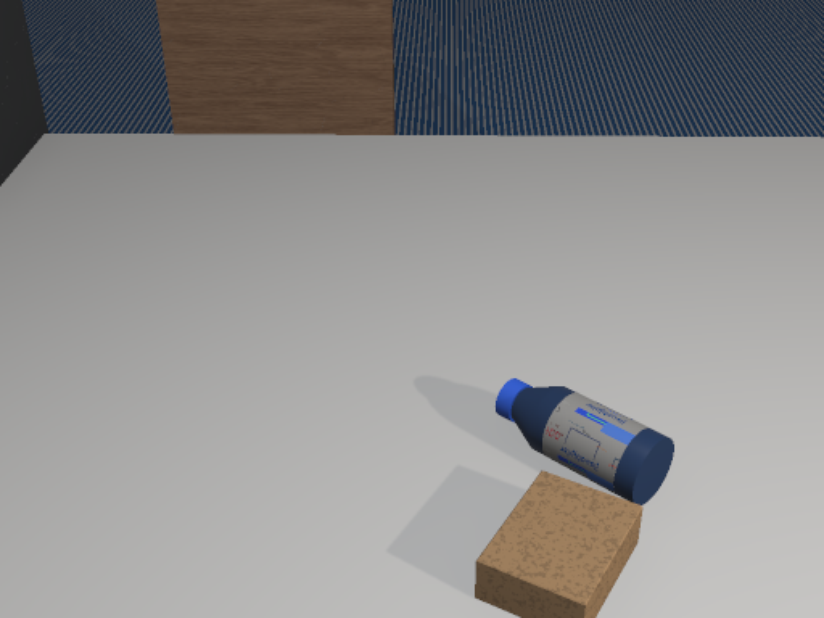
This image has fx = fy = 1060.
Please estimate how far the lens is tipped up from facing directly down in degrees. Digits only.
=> 58
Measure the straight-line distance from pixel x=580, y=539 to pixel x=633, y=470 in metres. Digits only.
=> 0.072
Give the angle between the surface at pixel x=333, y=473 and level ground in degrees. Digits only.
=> 0
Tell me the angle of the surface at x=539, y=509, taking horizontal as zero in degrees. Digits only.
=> 0
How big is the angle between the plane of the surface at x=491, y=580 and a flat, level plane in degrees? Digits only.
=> 90
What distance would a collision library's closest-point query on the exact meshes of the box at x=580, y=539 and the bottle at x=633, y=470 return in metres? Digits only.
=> 0.019
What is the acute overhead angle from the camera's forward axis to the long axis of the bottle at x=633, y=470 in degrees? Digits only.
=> 47
